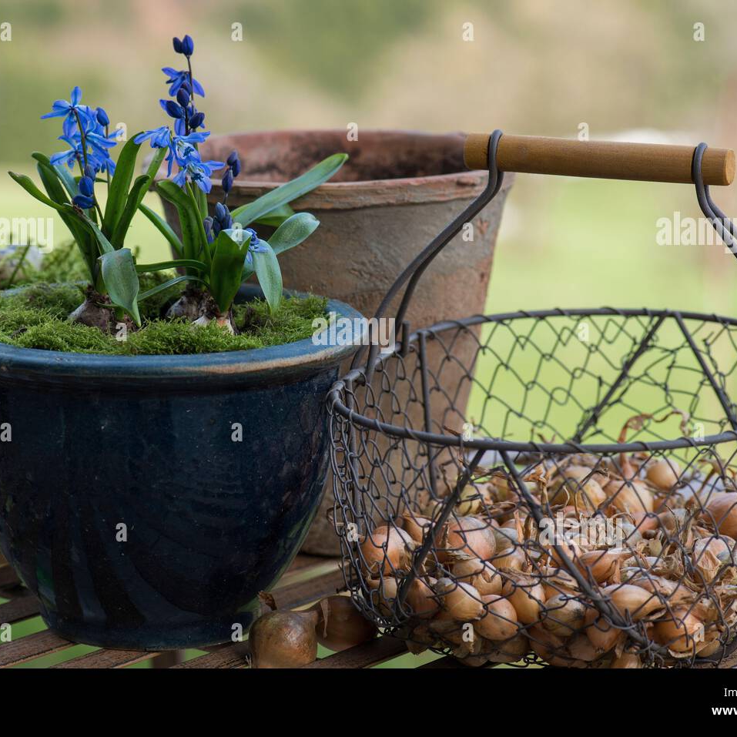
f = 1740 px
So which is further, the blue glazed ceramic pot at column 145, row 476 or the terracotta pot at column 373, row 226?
The terracotta pot is the farther one.
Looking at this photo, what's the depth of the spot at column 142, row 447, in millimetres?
Close to 827 mm.
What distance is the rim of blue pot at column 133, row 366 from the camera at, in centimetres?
Looks like 80.4 cm.
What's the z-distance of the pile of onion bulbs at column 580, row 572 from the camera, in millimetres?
It's roughly 810 mm from the lens.
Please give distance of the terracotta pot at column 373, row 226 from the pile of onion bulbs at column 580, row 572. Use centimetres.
Straight line: 26.5 cm.
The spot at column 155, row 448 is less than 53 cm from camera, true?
No
